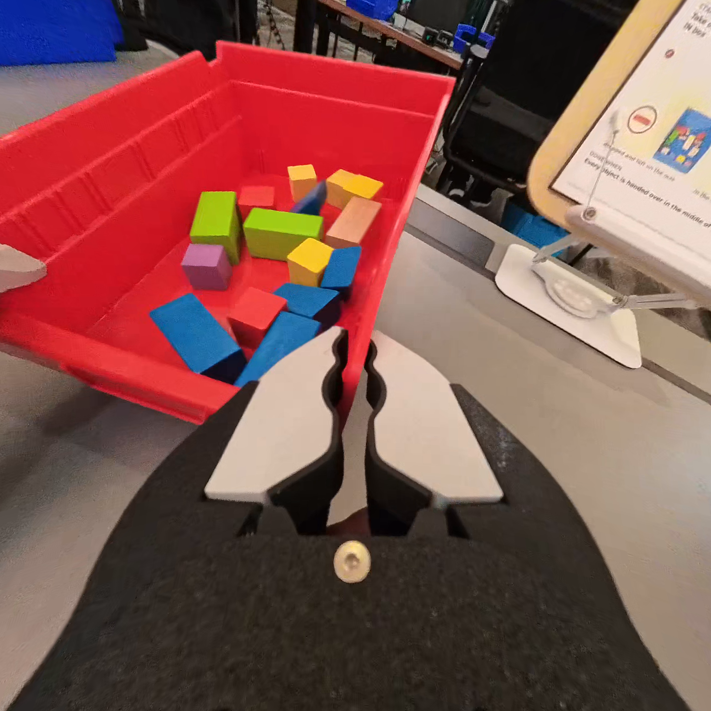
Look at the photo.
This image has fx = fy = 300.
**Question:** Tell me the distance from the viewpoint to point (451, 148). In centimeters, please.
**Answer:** Around 147.3 cm.

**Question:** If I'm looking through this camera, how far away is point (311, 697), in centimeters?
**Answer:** Close to 3.7 cm.

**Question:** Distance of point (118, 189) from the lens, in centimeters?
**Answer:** Maybe 20.5 cm.

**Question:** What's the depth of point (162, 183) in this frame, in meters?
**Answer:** Estimated at 0.232 m.

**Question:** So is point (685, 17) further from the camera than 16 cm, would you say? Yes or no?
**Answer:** yes

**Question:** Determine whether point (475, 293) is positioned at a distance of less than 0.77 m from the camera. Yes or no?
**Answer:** yes

